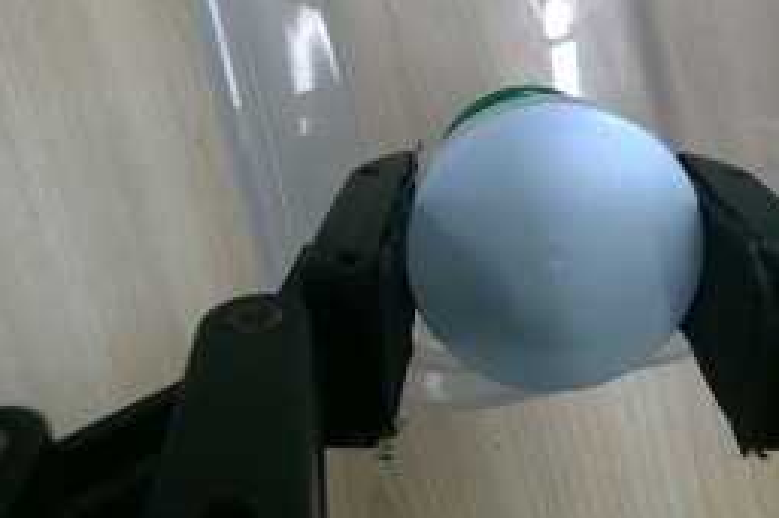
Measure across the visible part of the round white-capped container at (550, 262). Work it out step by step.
Real span ≈ 4.0 cm
Opposite edges: (554, 95), (554, 389)
Apparent span = 389 - 95 = 294 px
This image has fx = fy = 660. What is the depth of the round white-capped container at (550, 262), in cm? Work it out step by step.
Depth = focal length · real span / apparent span = 660 · 4.0 / 294 = 9.0 cm
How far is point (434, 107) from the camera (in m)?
0.208
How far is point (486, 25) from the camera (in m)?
0.206
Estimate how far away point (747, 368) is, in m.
0.077
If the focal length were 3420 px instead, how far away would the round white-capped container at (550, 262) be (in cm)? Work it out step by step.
Depth = focal length · real span / apparent span = 3420 · 4.0 / 294 = 46.5 cm
